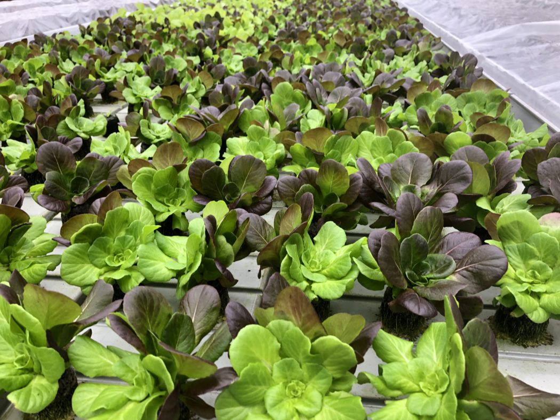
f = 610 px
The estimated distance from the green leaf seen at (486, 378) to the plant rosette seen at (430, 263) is 8.9 in.
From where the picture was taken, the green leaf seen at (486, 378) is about 24.4 in away.
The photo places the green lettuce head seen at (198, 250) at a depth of 32.9 in.
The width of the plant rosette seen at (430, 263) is 6.9 in.
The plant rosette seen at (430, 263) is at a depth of 32.4 in.
